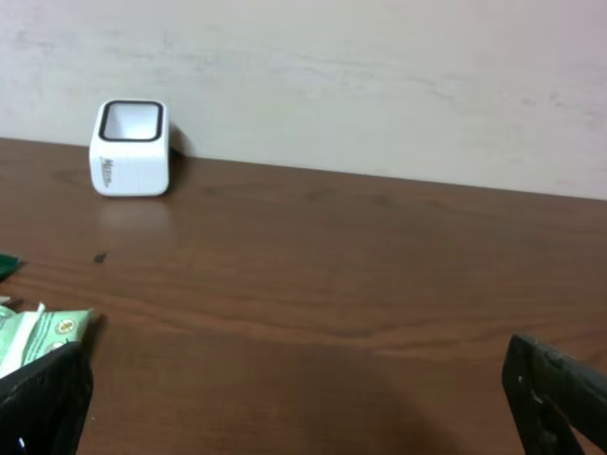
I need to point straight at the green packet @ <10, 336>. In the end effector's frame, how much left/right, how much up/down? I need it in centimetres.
Left: 18.5 cm, then down: 10.7 cm
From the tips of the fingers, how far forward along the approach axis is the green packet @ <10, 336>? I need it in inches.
5.6 in
